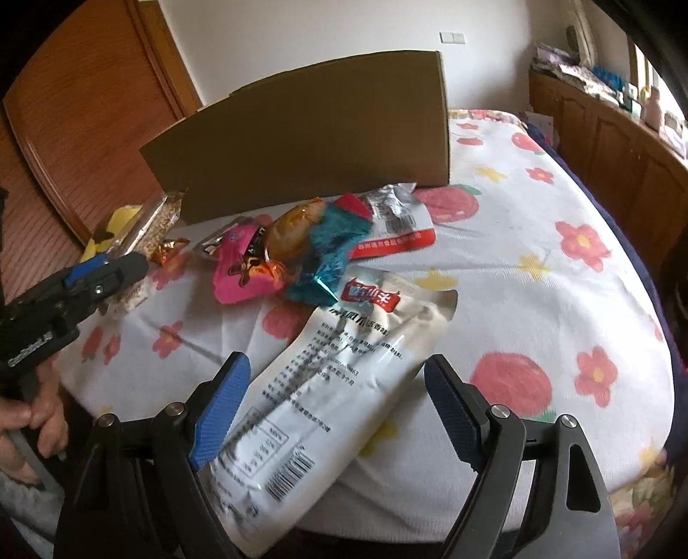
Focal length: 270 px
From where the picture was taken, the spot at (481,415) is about 0.067 m away.
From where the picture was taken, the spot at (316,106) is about 0.170 m away.
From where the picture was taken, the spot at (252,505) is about 0.087 m away.
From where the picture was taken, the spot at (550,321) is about 0.115 m away.
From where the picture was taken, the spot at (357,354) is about 0.130 m away.
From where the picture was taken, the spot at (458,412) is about 0.075 m away.
